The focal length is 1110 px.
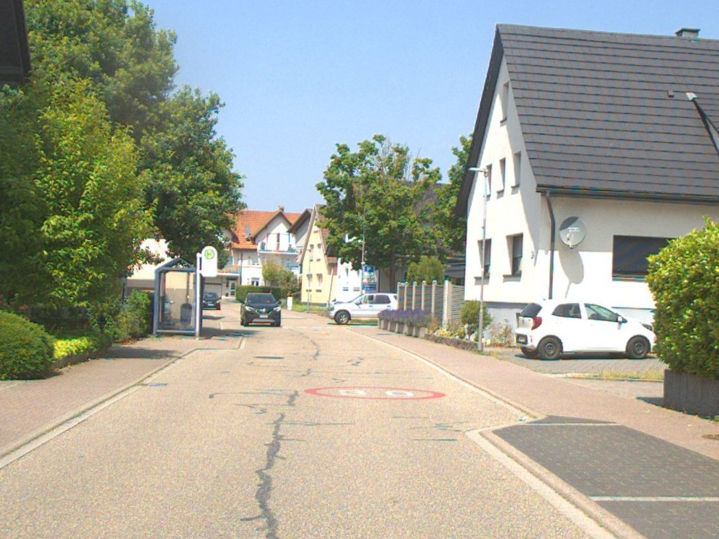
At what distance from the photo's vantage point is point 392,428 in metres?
13.2

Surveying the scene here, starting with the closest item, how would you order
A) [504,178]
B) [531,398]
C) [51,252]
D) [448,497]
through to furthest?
[448,497] < [531,398] < [51,252] < [504,178]

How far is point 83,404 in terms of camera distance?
15.2 meters

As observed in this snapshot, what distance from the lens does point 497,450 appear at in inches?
459

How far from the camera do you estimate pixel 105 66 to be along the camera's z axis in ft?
122

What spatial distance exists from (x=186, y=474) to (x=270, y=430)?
323cm

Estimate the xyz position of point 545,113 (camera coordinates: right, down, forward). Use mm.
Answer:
(5511, -4397, 33029)

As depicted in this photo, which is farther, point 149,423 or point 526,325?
point 526,325

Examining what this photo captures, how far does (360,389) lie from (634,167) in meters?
15.8

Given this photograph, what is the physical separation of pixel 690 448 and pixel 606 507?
3.69 metres

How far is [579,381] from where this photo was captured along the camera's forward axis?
21.6 metres

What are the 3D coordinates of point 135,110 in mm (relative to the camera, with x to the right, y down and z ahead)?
(-7475, -5055, 36958)

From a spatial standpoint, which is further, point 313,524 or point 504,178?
point 504,178

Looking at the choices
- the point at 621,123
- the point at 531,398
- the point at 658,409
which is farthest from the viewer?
the point at 621,123

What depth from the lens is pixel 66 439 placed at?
11.9 m

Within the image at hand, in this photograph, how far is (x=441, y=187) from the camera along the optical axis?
6598cm

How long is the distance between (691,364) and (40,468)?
9697 millimetres

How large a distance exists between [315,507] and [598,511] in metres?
2.08

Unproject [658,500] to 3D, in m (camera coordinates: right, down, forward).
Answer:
(2.31, 1.71, 8.55)

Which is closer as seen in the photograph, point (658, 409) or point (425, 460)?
point (425, 460)

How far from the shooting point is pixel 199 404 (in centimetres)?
1579

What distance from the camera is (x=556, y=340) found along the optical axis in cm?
2843

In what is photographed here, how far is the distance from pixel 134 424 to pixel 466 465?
483cm
